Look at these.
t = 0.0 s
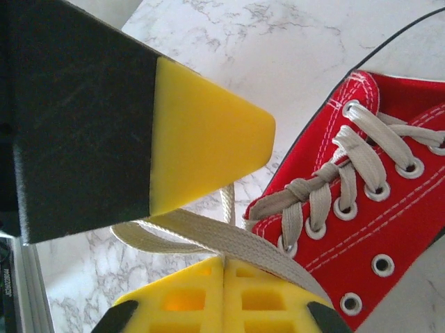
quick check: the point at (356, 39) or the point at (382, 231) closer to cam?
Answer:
the point at (382, 231)
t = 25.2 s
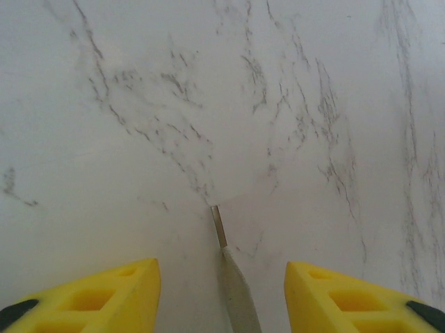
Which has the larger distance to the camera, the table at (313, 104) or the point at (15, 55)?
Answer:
the table at (313, 104)
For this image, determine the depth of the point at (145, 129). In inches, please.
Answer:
3.8 inches
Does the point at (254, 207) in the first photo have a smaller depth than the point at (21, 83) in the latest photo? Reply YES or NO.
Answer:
NO
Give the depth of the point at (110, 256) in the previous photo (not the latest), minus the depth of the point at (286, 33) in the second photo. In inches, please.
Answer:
4.3 inches
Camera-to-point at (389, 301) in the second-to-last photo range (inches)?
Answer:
5.0 inches
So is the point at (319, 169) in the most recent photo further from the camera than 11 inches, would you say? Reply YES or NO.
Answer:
NO
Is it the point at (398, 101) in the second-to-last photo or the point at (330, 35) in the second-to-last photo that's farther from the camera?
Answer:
the point at (330, 35) in the second-to-last photo
